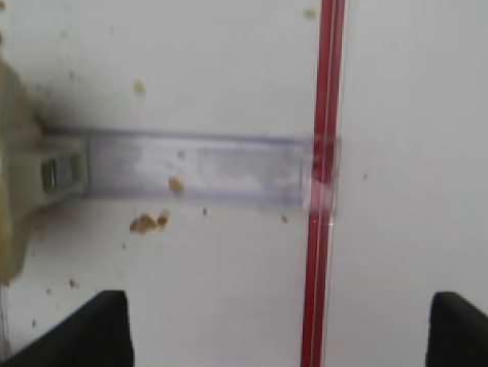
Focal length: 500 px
Input: Is the red strip at (332, 32) sitting left or right of the fingertips?
(A) left (B) right
Output: (B) right
Input: Tell me whether the jaws would still fall short of the red strip at (332, 32) once pushed 6 centimeters along their axis.
(A) Yes (B) No
Output: (A) Yes
Input: Tell me the up/down offset of the red strip at (332, 32) relative to the end effector's line of sight in the wrist image.
(A) 5.8 centimeters down (B) 5.8 centimeters up
Output: (B) 5.8 centimeters up
